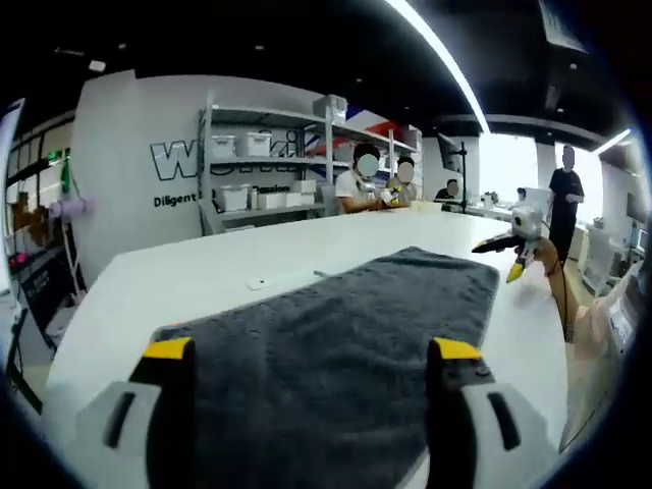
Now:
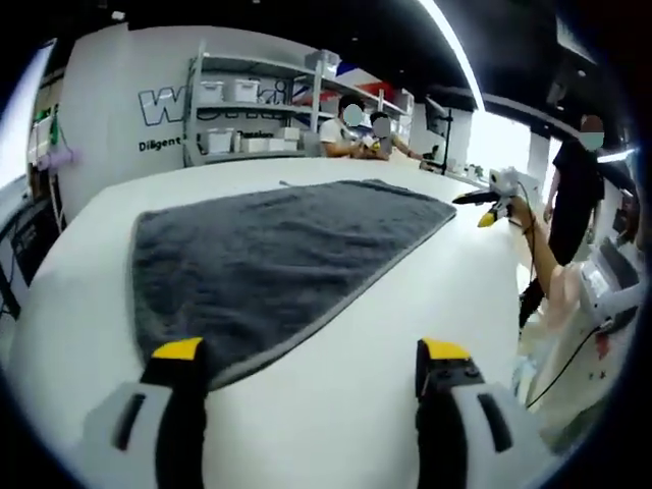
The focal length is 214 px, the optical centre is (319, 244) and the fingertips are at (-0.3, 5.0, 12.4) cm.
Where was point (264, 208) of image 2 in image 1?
[305, 326]
